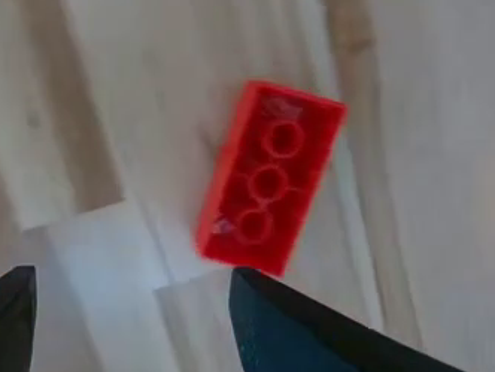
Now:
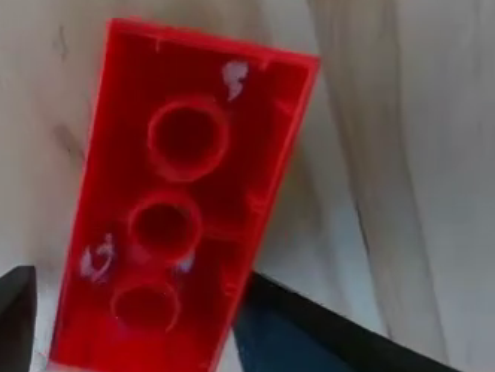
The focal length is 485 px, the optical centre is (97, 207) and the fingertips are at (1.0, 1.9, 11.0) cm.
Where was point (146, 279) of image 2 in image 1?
[256, 210]
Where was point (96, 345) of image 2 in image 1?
[226, 247]
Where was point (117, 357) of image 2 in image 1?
[236, 254]
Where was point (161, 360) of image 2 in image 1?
[260, 256]
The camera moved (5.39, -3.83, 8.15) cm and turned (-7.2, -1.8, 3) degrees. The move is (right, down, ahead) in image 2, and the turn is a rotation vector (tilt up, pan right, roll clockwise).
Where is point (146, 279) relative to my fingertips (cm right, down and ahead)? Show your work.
Match in image 1: (256, 210)
Lens distortion: small
With the camera's turn undone = (256, 210) rotated by (7.2, 1.8, -3) degrees = (273, 140)
Disparity in y = 140 - 279 = -139 px
Pixels from centre = 140 - 207 = -67 px
Depth = (focal length * move down - pixels from centre * move ahead) / disparity = (485 * (-3.83) - (-67) * 8.15) / (-139) = (-1857.55 - (-546.05)) / (-139) = -1311.5 / (-139) = 9.4 cm
Right of the camera = (x - centre x) * depth / focal length = (146 - 97) * 9.4 / 485 = 0.9 cm
Down from the camera = (y - centre y) * depth / focal length = (279 - 207) * 9.4 / 485 = 1.4 cm
From the fingertips = (right, down, depth) - fingertips = (0.9, 1.4, 9.4) - (1.0, 1.9, 11.0) = (-0.1, -0.5, -1.6) cm
Between the fingers? yes
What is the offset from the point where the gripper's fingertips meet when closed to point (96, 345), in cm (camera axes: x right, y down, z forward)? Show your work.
Match in image 1: (226, 247)
Lens distortion: small
With the camera's turn undone = (226, 247) rotated by (7.2, 1.8, -3) degrees = (243, 179)
Disparity in y = 179 - 345 = -166 px
Pixels from centre = 179 - 207 = -28 px
Depth = (focal length * move down - pixels from centre * move ahead) / disparity = (485 * (-3.83) - (-28) * 8.15) / (-166) = (-1857.55 - (-228.2)) / (-166) = -1629.35 / (-166) = 9.8 cm
Right of the camera = (x - centre x) * depth / focal length = (96 - 97) * 9.8 / 485 = 0.0 cm
Down from the camera = (y - centre y) * depth / focal length = (345 - 207) * 9.8 / 485 = 2.8 cm
From the fingertips = (right, down, depth) - fingertips = (0.0, 2.8, 9.8) - (1.0, 1.9, 11.0) = (-1.0, 0.9, -1.2) cm
Between the fingers? yes
